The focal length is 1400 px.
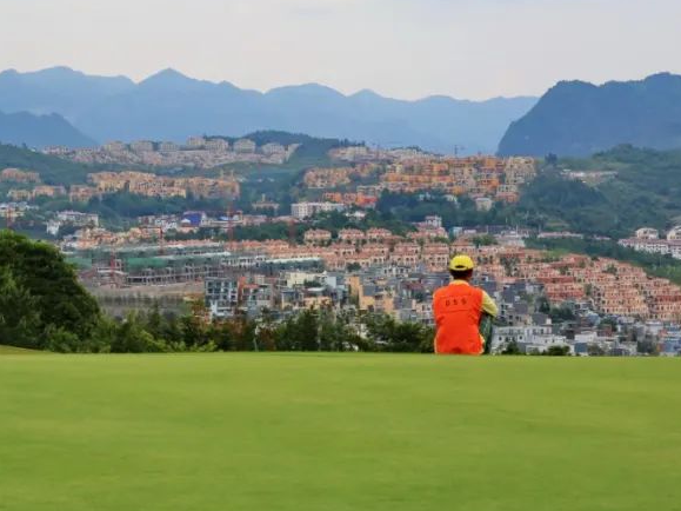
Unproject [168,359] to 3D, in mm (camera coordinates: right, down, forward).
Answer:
(-1522, 923, 12392)

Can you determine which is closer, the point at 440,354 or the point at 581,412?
the point at 581,412

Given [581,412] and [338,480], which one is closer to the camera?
[338,480]

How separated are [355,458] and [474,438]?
0.89 meters

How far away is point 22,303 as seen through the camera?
3985 cm

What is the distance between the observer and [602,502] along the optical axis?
592 cm

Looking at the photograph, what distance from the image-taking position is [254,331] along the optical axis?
1665 inches

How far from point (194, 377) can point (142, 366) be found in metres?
1.23

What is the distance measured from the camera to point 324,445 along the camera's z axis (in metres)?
7.16

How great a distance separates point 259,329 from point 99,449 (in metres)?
36.5

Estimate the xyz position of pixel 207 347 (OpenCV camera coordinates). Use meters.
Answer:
(-3.65, 2.53, 38.38)

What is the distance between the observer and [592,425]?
8.01 m

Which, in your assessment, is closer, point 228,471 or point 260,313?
point 228,471

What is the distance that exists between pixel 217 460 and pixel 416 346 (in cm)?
3014

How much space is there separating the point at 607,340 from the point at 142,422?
7060cm

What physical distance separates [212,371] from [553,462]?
4370 mm

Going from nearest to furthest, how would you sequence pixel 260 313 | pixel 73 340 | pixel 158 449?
pixel 158 449, pixel 73 340, pixel 260 313

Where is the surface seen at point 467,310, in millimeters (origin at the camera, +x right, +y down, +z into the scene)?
(1042, 448, 11639)

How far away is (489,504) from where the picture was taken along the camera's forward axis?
19.0ft

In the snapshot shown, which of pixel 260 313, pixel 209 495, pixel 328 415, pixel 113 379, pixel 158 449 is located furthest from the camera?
pixel 260 313

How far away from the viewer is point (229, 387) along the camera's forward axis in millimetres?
9483

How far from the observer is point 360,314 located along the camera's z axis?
5220 centimetres

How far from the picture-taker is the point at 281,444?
23.4ft
